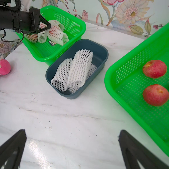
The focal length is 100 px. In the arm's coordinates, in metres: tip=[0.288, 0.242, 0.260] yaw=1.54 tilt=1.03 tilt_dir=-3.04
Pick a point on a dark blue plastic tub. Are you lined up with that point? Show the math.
Dark blue plastic tub: at (100, 56)
Going straight down, the gripper lands at: (89, 144)
Gap right in the picture ≈ 0.077 m
Gap up in the picture ≈ 0.305 m
Picture right, in the arm's axes = (cos(yaw), sin(yaw)) = (cos(1.54), sin(1.54)) = (0.031, 1.000)
Picture up, in the arm's axes = (-sin(yaw), cos(yaw)) = (-1.000, 0.031)
Move = gap right * picture right + gap up * picture up = 0.077 * (0.031, 1.000) + 0.305 * (-1.000, 0.031) = (-0.303, 0.086) m
New position = tip + move = (0.288, 0.242) + (-0.303, 0.086) = (-0.015, 0.328) m
Distance to move = sqrt((-0.303)^2 + 0.086^2) = 0.315 m
Lined up (within 0.02 m)? 0.315 >= 0.02, so no
